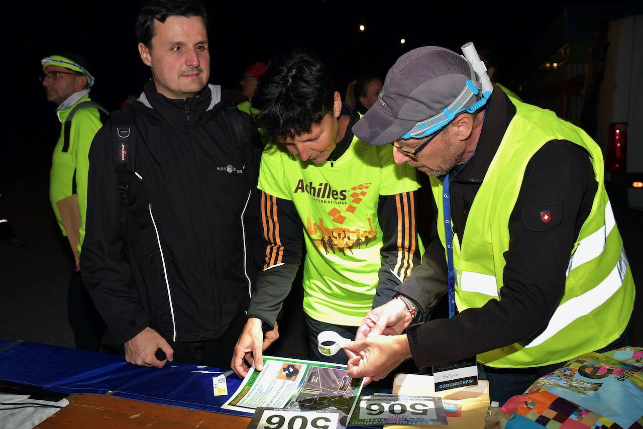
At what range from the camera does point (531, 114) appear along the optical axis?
56.2 inches

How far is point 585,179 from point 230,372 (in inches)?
50.8

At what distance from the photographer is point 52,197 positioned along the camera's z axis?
10.6ft

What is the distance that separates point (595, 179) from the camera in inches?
53.5

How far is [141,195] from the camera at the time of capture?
78.0 inches

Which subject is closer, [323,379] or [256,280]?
[323,379]

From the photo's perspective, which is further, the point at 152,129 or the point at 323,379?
the point at 152,129

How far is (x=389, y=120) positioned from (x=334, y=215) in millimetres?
615

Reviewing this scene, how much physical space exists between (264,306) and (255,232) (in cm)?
40

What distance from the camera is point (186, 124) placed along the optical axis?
2053 millimetres

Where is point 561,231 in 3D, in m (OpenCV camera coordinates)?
(0.58, 0.04, 1.26)

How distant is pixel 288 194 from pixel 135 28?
92 centimetres

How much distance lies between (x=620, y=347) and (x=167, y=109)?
5.87 feet

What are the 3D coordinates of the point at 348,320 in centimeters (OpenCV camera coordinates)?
(11, 42, 207)

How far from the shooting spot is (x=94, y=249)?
195 cm

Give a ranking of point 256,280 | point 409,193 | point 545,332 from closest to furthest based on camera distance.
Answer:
point 545,332 → point 409,193 → point 256,280

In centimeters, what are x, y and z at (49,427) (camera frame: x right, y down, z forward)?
(-81, 63, 154)

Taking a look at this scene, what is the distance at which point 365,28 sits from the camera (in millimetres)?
20906

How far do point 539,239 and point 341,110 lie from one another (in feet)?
3.27

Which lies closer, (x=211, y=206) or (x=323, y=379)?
(x=323, y=379)

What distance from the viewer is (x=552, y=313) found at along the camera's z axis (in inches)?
59.7

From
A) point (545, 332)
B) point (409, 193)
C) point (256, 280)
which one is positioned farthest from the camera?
point (256, 280)

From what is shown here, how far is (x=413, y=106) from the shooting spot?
1.35 meters
